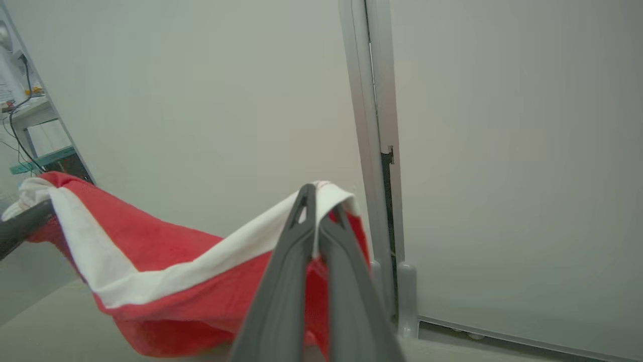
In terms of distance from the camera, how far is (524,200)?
0.391 m

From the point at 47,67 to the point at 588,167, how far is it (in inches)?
48.44

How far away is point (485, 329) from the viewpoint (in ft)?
1.720

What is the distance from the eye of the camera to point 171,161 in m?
0.627

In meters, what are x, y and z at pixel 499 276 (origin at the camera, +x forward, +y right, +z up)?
(0.462, 0.346, -0.192)

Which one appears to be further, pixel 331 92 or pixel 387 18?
pixel 331 92

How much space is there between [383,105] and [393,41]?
0.093m

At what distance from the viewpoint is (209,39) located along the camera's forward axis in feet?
1.484

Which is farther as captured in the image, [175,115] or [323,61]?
[175,115]

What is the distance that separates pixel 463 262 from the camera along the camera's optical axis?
1.558 feet

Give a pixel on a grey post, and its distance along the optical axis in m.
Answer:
(373,151), 0.443 m

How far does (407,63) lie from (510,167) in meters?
0.229

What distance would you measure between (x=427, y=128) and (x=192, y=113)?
1.569 feet

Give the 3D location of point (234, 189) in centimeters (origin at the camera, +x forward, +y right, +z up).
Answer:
(59.3, -20.5, -3.1)

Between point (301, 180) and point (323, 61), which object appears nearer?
point (323, 61)

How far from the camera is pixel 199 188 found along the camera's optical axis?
634 millimetres

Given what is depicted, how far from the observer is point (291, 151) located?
0.495 m

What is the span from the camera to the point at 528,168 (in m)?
0.370
